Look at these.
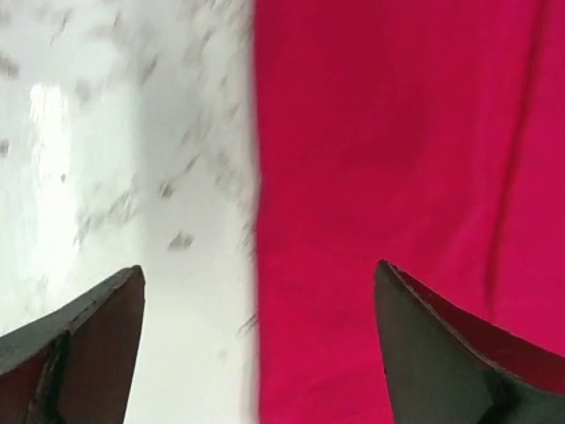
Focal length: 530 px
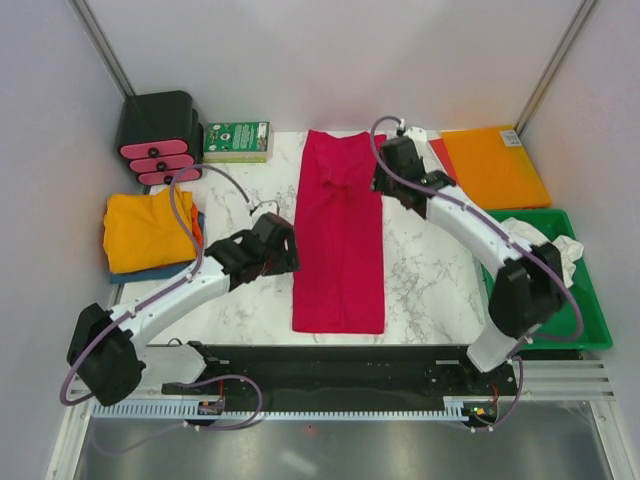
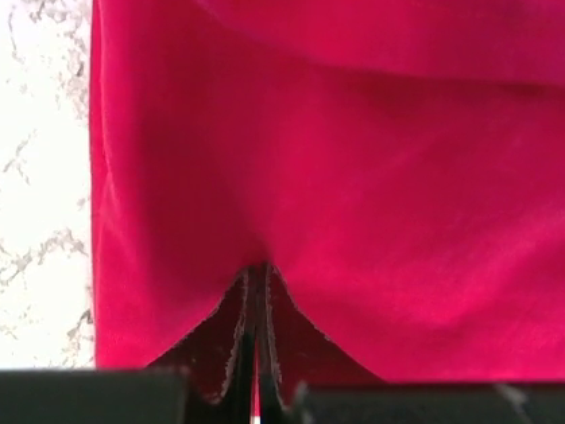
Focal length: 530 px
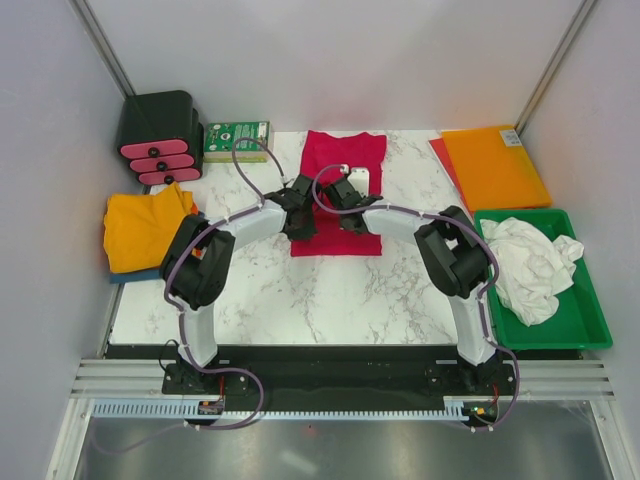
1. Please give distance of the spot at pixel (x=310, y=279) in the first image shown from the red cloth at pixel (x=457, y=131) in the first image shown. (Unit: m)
0.101 metres.
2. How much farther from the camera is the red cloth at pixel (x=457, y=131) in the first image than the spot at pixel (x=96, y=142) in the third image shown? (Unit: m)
0.119 metres.
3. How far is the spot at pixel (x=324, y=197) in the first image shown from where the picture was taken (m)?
0.252 metres.
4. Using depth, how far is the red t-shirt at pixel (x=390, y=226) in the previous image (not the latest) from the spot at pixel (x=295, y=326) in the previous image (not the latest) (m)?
0.064 metres.
